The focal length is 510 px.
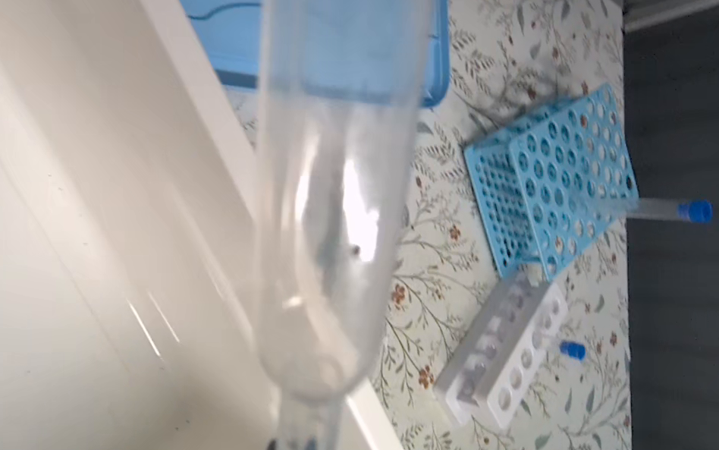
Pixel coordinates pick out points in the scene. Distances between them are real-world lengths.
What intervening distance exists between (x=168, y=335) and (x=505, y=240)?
344 mm

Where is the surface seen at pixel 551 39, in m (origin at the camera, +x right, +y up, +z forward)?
(0.225, 0.210, 0.629)

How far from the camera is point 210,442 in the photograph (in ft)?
1.112

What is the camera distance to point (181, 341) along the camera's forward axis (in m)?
0.320

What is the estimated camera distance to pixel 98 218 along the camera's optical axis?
0.964ft

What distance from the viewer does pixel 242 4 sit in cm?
35.3

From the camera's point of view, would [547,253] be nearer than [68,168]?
No

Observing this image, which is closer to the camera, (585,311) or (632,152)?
(585,311)

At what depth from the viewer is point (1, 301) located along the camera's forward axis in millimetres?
261

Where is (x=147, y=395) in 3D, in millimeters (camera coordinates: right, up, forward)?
(-133, -98, 314)

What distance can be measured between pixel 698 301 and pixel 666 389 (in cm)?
11.8

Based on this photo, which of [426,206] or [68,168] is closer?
[68,168]

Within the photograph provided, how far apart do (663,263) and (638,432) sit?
219 mm

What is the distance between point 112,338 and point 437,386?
0.290 m

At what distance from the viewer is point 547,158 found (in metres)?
0.507

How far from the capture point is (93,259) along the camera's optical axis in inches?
11.52

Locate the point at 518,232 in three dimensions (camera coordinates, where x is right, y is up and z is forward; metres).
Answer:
(0.147, -0.004, 0.514)

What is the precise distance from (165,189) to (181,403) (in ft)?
0.579

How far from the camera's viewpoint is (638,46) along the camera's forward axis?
2.679 feet

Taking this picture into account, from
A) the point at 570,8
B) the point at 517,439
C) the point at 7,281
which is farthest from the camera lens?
the point at 570,8

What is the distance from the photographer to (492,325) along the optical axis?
0.510 m

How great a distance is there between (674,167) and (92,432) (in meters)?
0.781

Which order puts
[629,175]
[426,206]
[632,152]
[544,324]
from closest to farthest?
[426,206], [544,324], [629,175], [632,152]
